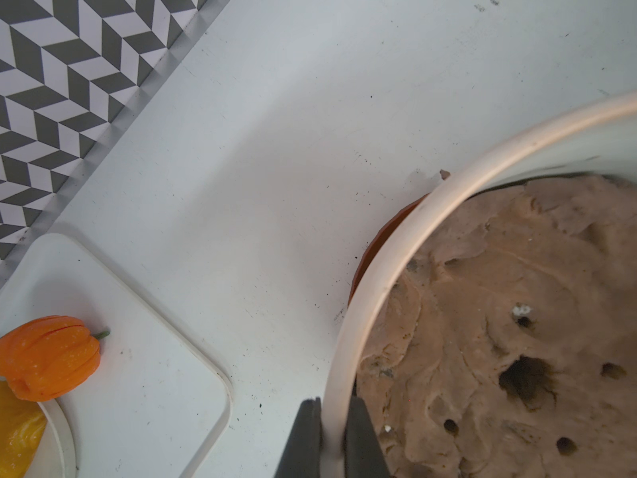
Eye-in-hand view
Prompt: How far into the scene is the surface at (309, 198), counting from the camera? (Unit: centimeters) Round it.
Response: ~23 cm

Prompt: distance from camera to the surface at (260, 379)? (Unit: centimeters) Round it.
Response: ~23 cm

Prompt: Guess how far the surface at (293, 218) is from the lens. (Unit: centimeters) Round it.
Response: ~23 cm

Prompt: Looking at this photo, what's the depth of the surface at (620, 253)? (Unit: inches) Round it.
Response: ~4 in

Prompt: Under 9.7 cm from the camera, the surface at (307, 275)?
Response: No

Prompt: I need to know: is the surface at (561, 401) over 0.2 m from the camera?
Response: No

